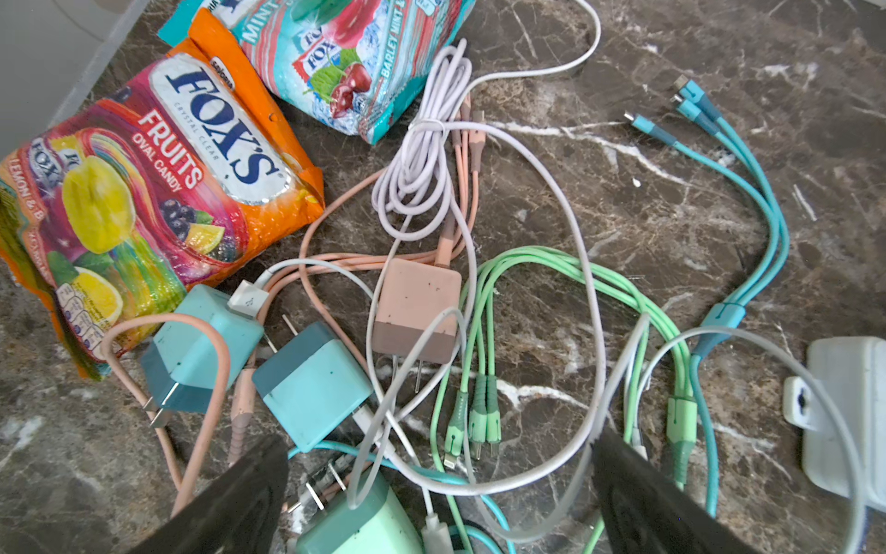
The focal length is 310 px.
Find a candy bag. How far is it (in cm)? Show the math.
Pixel: (146, 197)
Opposite edges: (87, 108), (215, 283)
Size in pixels = √((215 − 87)² + (283 − 108)²) = 217 px
Actual size ≈ 10.8 cm
Depth = focal length × actual size / size in pixels = 310 × 10.8 / 217 = 15.4 cm
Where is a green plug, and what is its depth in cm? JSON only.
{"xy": [478, 406], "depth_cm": 16.8}
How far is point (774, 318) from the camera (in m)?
0.195
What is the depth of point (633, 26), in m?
0.234
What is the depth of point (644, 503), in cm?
7.2
